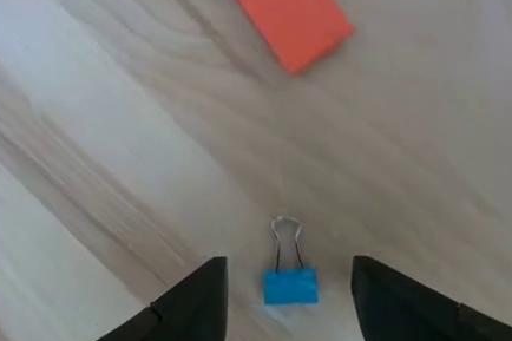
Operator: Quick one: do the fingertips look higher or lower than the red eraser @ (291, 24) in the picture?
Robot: lower
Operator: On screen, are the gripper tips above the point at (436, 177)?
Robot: no
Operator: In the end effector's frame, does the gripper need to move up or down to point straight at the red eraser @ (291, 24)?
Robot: up
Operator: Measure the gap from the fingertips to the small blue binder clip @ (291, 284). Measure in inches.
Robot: 0.2
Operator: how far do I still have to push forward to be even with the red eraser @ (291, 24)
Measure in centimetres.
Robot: 1.0
